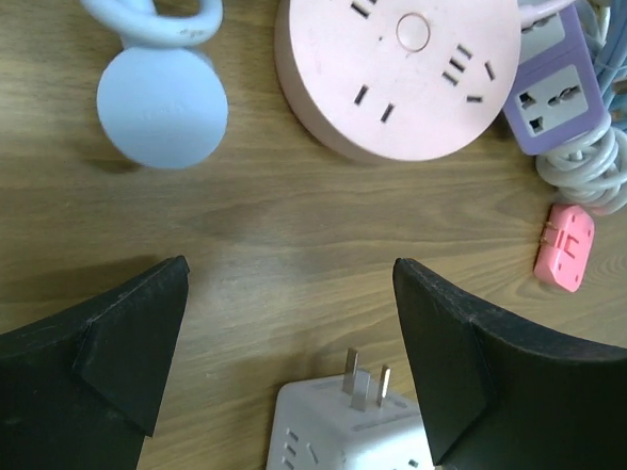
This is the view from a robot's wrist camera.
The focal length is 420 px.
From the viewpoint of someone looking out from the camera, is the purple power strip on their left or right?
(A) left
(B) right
B
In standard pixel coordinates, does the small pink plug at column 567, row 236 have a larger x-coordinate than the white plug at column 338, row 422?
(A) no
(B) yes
B
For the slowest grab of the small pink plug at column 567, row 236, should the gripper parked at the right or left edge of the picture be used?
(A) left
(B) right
A
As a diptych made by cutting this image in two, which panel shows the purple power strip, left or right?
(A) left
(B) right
B
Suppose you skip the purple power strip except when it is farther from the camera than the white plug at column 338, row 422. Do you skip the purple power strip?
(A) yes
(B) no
B
